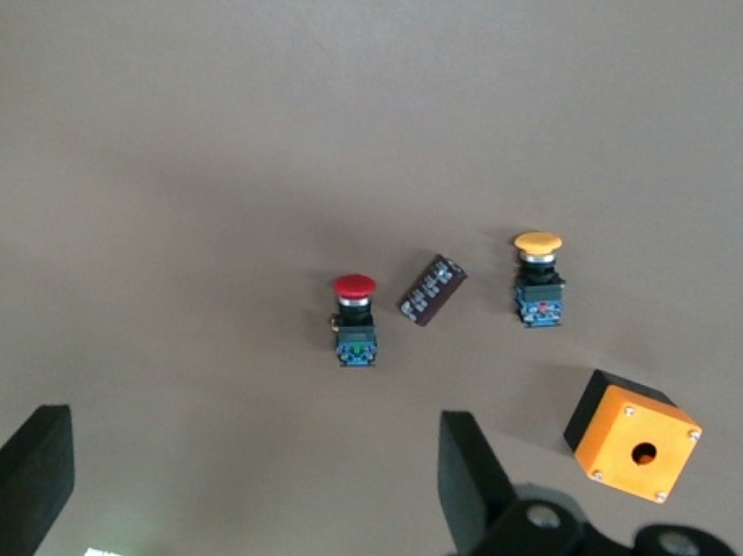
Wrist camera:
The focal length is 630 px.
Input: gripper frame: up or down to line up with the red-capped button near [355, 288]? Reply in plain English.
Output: In gripper coordinates, pointing straight at the red-capped button near [355, 288] requires the gripper to move down.
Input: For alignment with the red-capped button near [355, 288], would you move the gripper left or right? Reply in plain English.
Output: To grasp the red-capped button near [355, 288], the jaws have to slide right.
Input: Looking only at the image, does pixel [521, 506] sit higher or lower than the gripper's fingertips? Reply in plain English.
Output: Pixel [521, 506] is lower in the image.
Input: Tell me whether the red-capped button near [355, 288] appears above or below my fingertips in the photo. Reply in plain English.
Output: The red-capped button near [355, 288] appears above the fingertips in the photo.
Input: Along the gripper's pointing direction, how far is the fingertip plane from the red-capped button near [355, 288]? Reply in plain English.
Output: The fingertips would come level with the red-capped button near [355, 288] after a forward move of 38.4 cm.
